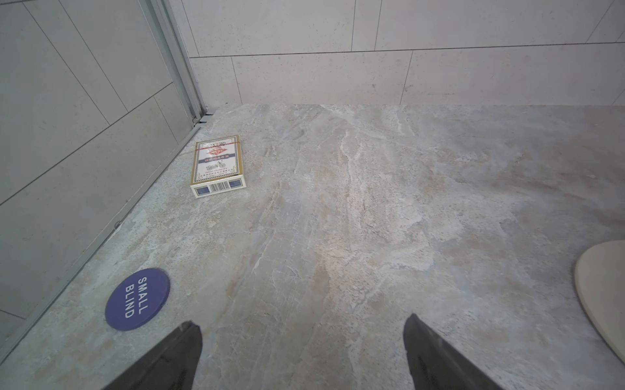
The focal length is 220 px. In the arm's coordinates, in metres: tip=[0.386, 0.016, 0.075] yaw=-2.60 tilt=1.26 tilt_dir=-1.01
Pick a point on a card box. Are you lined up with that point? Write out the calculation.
Card box: at (218, 165)
Where the gripper would land if it went straight down: (310, 364)
Gap right in the image ≈ -0.105 m
Gap up in the image ≈ 0.184 m
Image right, in the arm's axes = (cos(yaw), sin(yaw)) = (cos(-2.60), sin(-2.60)) = (-0.857, -0.516)
Image up, in the arm's axes = (-sin(yaw), cos(yaw)) = (0.516, -0.857)
Move = gap right × image right + gap up × image up = -0.105 × (-0.857, -0.516) + 0.184 × (0.516, -0.857) = (0.185, -0.104) m
Target = tip + move = (0.386, 0.016) + (0.185, -0.104) = (0.571, -0.088) m
Distance to move = √(0.185² + (-0.104)²) = 0.212 m
Lined up (within 0.02 m)? 0.212 ≥ 0.02, so no
